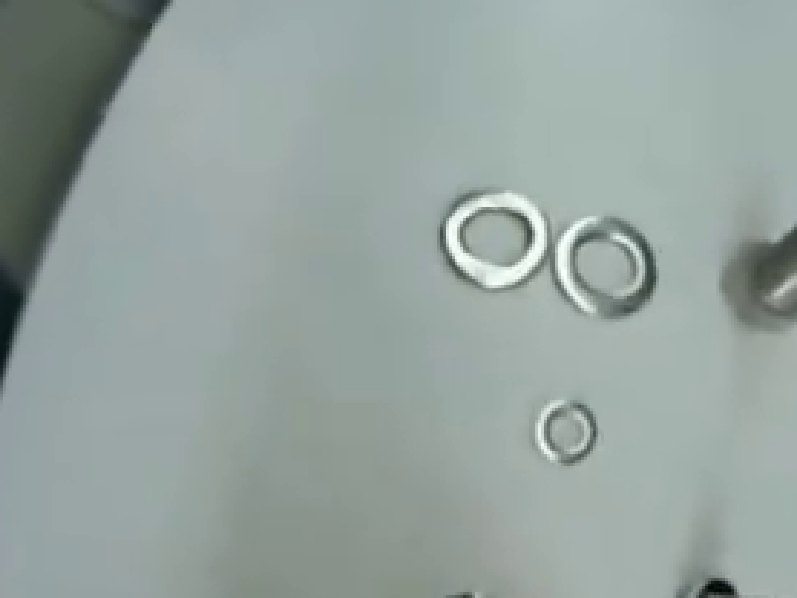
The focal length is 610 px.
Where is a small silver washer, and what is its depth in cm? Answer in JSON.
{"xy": [490, 274], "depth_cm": 19.2}
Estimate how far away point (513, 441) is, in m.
0.18
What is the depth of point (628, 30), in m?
0.23
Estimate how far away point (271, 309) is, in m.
0.19
